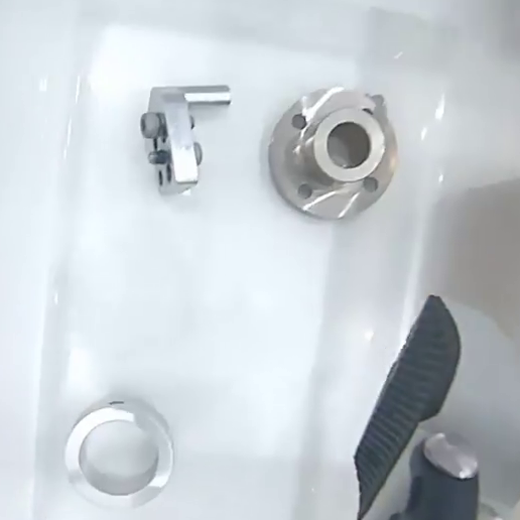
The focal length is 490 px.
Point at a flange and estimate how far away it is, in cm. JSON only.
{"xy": [331, 151], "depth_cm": 20.4}
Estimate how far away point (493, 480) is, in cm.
7.7
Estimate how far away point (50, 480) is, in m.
0.226
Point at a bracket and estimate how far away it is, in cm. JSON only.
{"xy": [175, 137], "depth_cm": 19.9}
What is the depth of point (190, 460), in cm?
22.8
